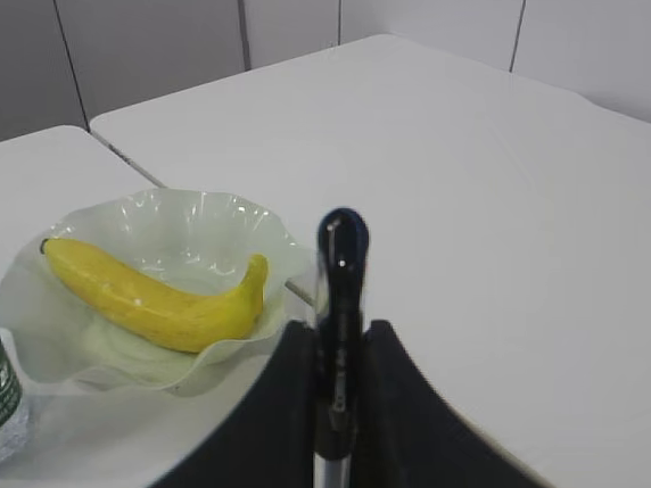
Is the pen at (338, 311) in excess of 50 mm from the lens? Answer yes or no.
yes

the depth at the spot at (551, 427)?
approximately 380 mm

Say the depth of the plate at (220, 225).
approximately 503 mm

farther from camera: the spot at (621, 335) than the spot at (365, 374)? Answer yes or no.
yes

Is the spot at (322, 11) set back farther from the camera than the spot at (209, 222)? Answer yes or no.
yes

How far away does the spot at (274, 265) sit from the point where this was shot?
approximately 448 mm

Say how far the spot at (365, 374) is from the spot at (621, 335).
approximately 421 mm

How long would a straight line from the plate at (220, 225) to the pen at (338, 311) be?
approximately 411 mm

